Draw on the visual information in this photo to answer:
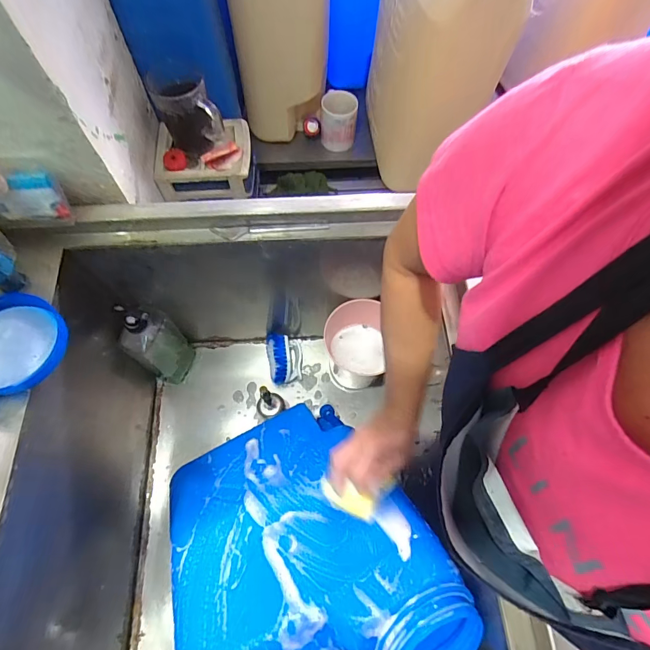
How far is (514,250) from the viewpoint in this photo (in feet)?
0.767

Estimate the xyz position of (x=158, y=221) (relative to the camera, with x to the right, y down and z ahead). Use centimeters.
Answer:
(-23.3, -14.5, 54.5)

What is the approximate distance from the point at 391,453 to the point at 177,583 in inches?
12.78

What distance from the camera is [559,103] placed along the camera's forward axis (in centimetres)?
19.4

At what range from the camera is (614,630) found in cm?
20.5

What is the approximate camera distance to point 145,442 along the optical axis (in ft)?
2.650

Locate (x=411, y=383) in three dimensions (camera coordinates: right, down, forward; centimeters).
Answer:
(11.0, 7.5, 49.6)

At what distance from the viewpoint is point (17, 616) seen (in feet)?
2.223

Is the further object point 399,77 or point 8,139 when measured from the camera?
point 399,77

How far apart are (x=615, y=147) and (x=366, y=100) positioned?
975mm

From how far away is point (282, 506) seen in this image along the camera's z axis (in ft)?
1.746

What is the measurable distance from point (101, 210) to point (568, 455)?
58.9 cm

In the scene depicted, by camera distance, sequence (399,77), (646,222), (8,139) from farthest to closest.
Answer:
(399,77)
(8,139)
(646,222)

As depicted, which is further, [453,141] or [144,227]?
[144,227]

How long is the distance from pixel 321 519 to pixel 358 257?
0.379 meters

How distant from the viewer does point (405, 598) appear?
0.413 m

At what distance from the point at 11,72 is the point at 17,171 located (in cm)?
12.4

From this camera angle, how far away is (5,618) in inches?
26.29

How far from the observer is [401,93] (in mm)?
779

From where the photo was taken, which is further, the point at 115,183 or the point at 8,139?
the point at 115,183

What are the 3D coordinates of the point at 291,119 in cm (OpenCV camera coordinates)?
(-7.9, -48.9, 92.9)

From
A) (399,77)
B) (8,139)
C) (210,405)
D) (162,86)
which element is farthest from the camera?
(210,405)

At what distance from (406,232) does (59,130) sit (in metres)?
0.416
